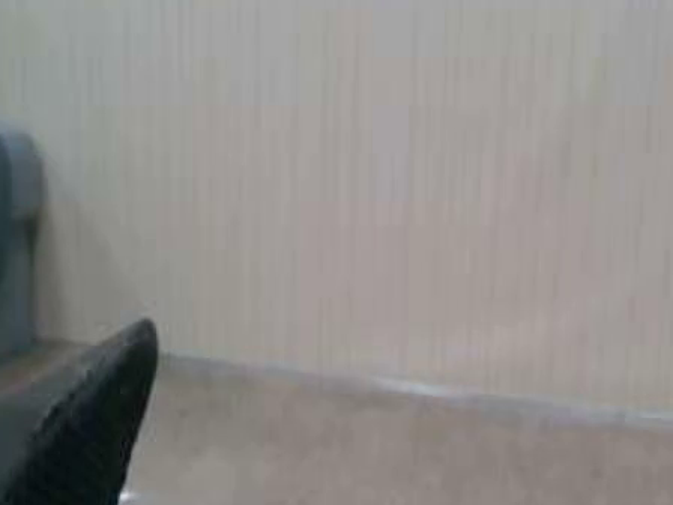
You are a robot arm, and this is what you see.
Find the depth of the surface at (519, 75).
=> approx. 43.9 inches
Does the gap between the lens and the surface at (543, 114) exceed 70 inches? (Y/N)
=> N
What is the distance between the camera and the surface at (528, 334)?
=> approx. 46.5 inches
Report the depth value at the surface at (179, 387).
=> approx. 47.7 inches
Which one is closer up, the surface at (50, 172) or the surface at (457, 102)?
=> the surface at (457, 102)
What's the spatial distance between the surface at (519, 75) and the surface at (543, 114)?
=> approx. 2.3 inches
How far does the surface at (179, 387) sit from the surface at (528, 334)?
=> approx. 22.6 inches
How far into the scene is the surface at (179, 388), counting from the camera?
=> approx. 47.2 inches
